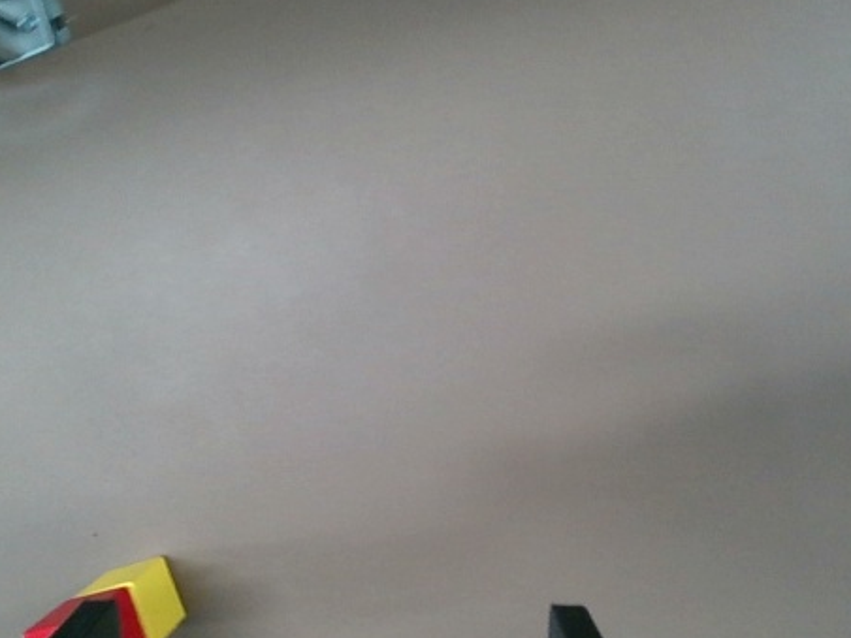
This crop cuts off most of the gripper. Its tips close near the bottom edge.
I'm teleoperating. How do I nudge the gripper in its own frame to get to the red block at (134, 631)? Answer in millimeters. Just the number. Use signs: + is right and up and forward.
[-154, -155, 297]

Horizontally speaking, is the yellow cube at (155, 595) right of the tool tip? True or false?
false

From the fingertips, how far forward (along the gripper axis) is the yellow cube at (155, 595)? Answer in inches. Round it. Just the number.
13

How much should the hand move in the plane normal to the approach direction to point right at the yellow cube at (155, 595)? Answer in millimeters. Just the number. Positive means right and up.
[-151, -145]

